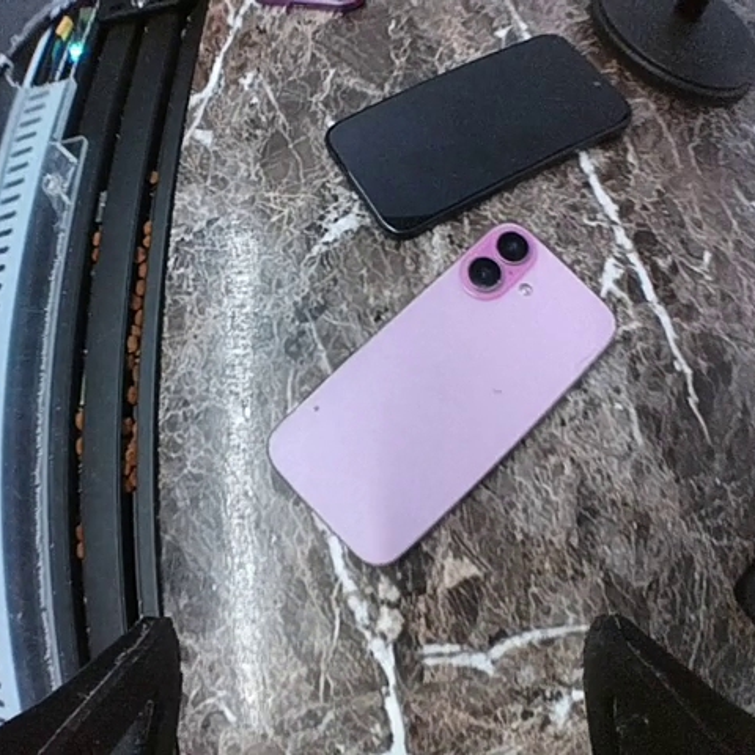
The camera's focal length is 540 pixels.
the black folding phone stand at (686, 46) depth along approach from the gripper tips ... 0.227 metres
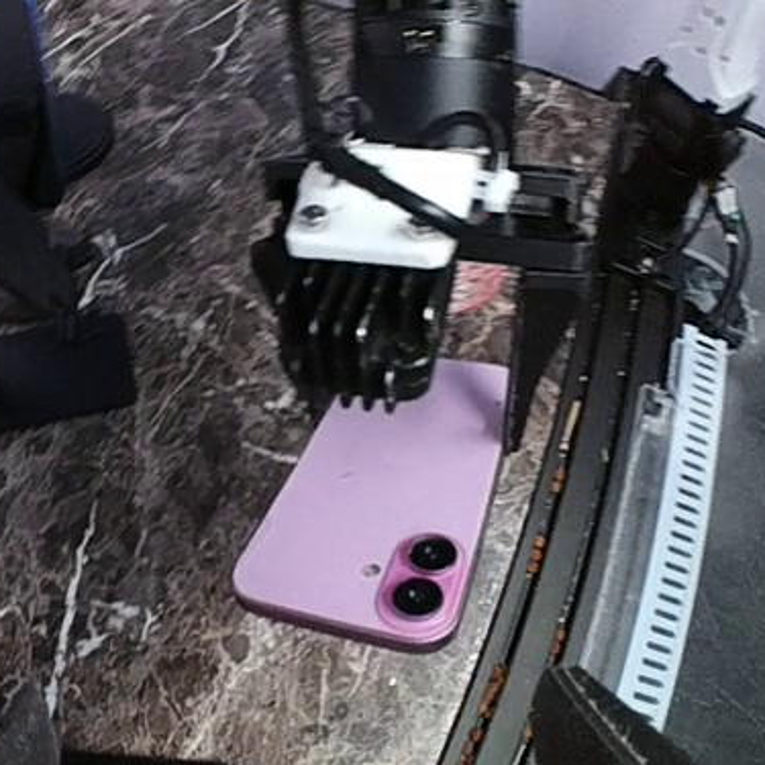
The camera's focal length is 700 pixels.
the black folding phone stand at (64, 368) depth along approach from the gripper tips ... 0.336 metres
